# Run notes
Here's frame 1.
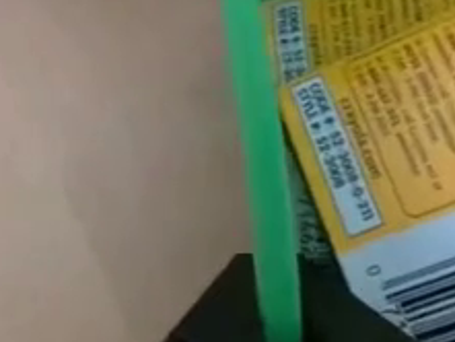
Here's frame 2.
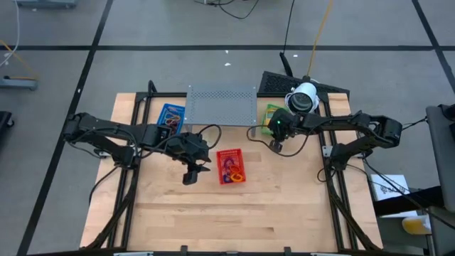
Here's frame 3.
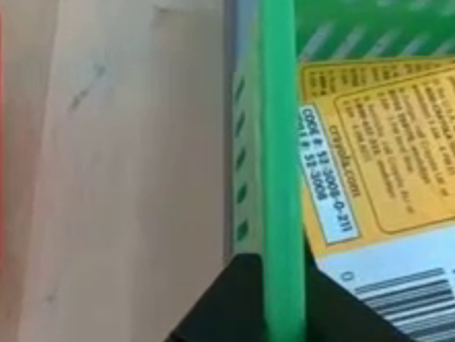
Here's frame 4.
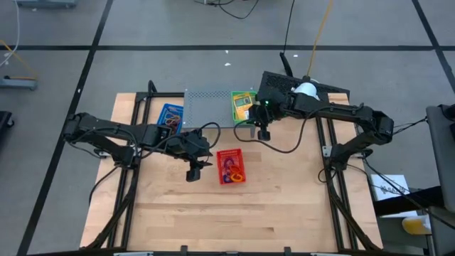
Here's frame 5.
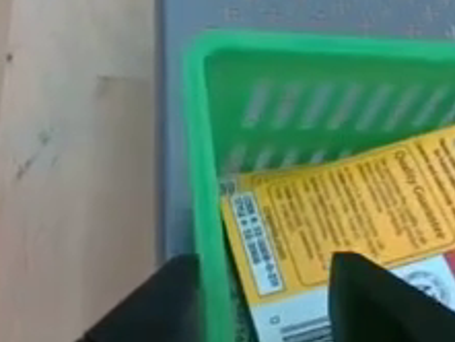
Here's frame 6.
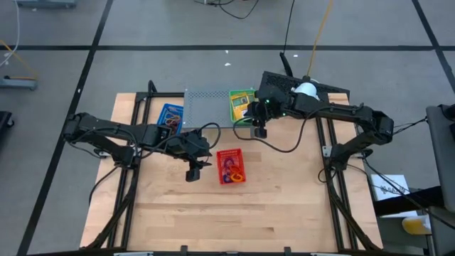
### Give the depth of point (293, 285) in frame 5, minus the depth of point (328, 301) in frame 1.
2.3 in.

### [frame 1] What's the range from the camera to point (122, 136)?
Approximately 5.5 in.

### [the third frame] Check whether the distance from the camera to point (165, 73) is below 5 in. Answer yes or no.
No.

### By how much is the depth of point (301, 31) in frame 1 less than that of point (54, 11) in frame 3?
8.0 in.

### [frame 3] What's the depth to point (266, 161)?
Approximately 3.7 in.

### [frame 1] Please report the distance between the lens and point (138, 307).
Approximately 5.4 in.

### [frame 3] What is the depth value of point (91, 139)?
Approximately 12.2 in.

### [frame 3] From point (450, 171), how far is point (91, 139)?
Approximately 7.8 in.

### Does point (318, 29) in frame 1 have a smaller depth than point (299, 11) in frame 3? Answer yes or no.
Yes.

